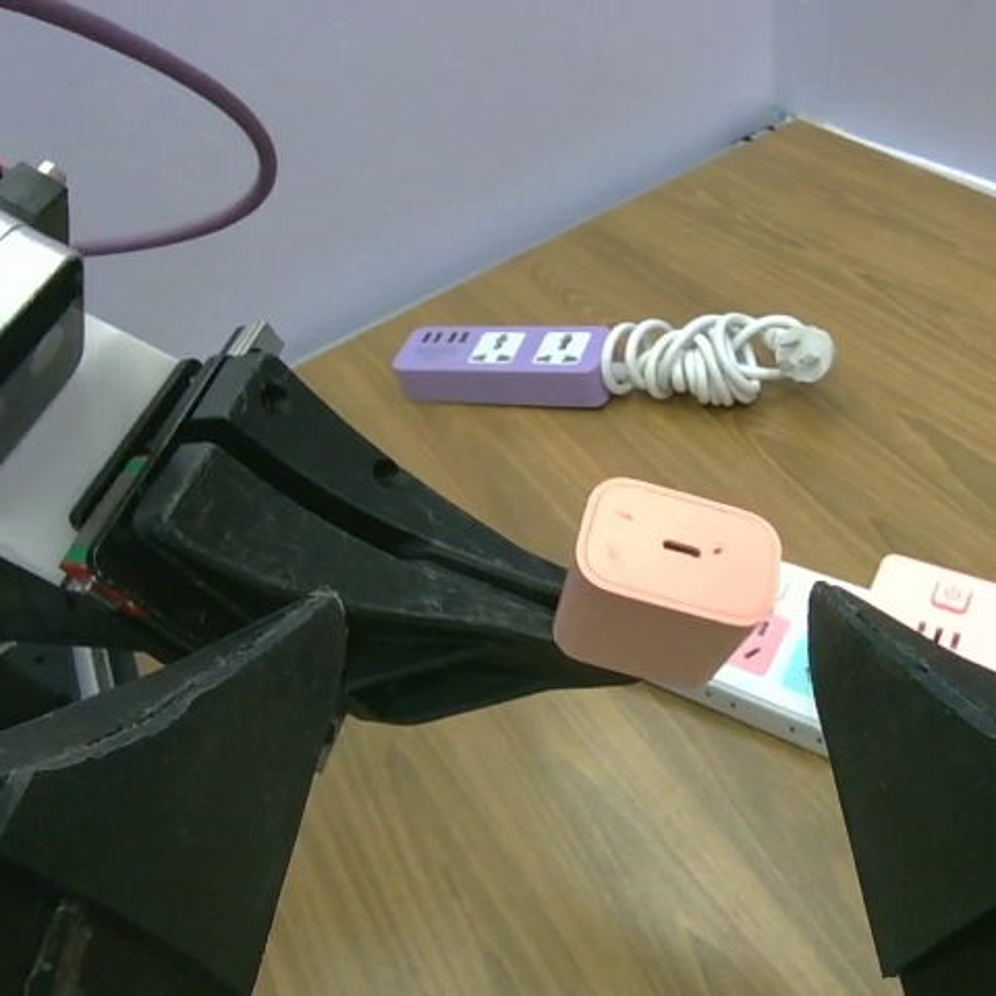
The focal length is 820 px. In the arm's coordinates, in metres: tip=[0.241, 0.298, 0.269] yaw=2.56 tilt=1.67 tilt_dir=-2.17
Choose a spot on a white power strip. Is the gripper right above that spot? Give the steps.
White power strip: at (760, 689)
Going straight down, the gripper lands at: (693, 994)
Error right in the image ≈ 0.043 m
Error up in the image ≈ 0.111 m
Image right, in the arm's axes = (cos(yaw), sin(yaw)) = (cos(2.56), sin(2.56)) = (-0.836, 0.549)
Image up, in the arm's axes = (-sin(yaw), cos(yaw)) = (-0.549, -0.836)
Move = error right × image right + error up × image up = 0.043 × (-0.836, 0.549) + 0.111 × (-0.549, -0.836) = (-0.097, -0.069) m
Target = tip + move = (0.241, 0.298) + (-0.097, -0.069) = (0.144, 0.229) m
Distance to move = √((-0.097)² + (-0.069)²) = 0.119 m
Lined up (within 0.02 m)? 0.119 ≥ 0.02, so no
